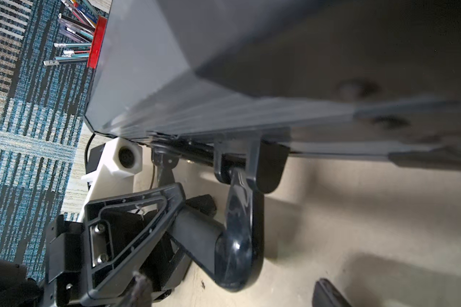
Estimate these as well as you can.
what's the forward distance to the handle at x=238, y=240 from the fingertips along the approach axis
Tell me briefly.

Looks like 2.2 cm.

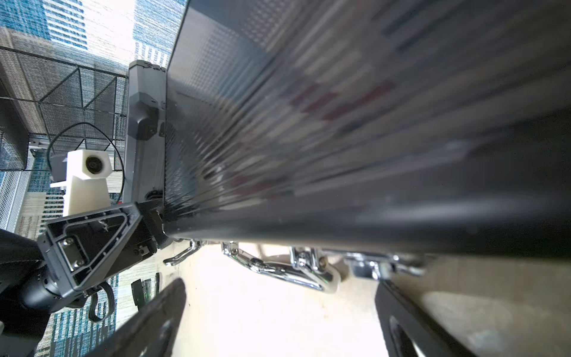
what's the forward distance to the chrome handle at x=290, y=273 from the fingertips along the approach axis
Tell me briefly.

Looks like 3.7 cm.

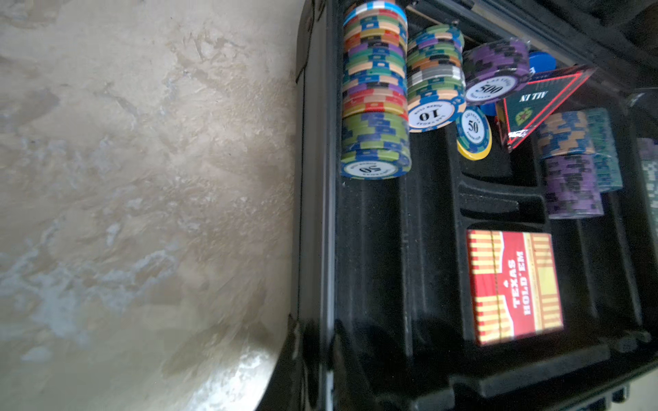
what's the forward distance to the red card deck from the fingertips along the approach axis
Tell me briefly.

Looks like 4.6 cm.

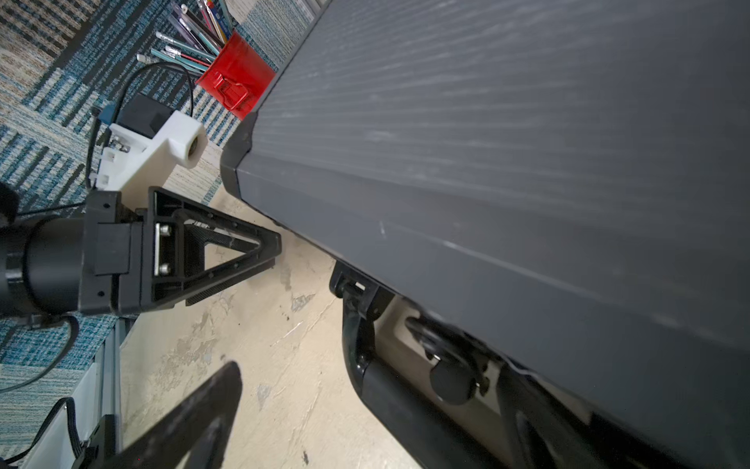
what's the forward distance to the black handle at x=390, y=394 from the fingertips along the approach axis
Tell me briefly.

Looks like 2.3 cm.

